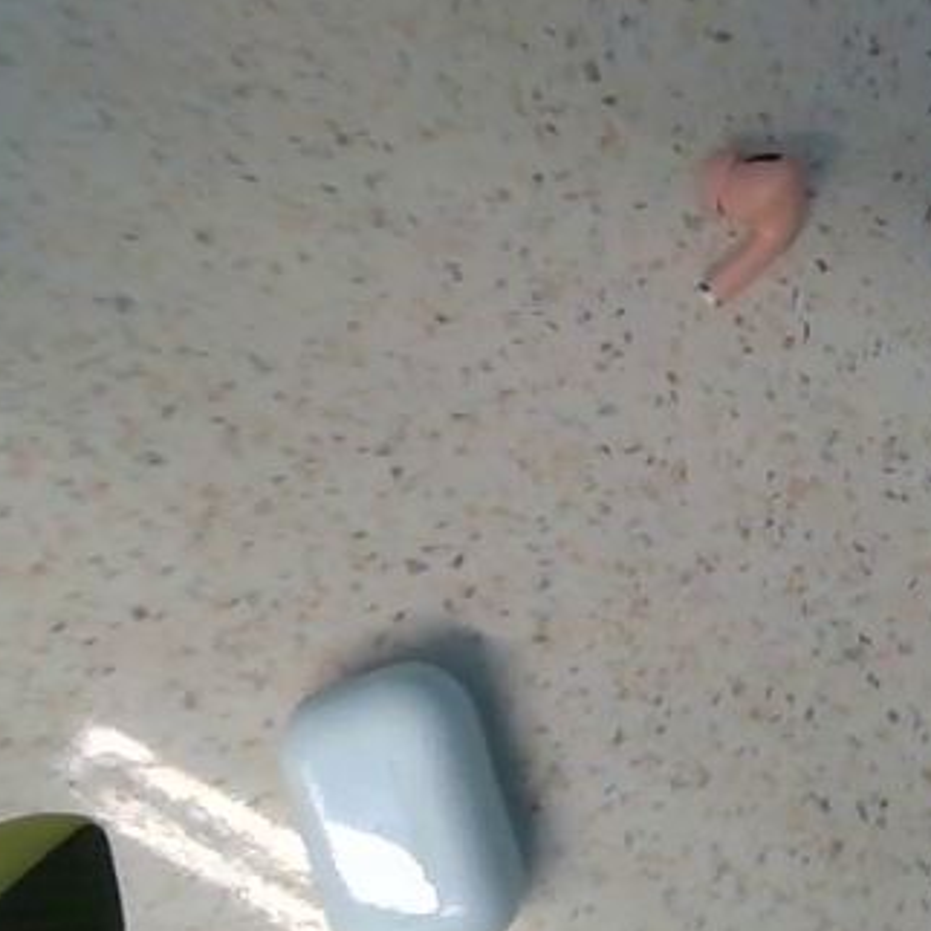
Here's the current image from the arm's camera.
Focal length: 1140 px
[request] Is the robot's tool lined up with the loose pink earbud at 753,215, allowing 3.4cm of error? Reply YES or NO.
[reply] NO.
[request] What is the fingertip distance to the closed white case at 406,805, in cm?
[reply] About 14.2cm.
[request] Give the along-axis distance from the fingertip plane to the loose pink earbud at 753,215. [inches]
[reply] About 6.0in.
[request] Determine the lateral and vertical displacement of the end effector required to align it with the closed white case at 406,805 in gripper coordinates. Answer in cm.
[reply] Left 2.3cm, then down 9.3cm.
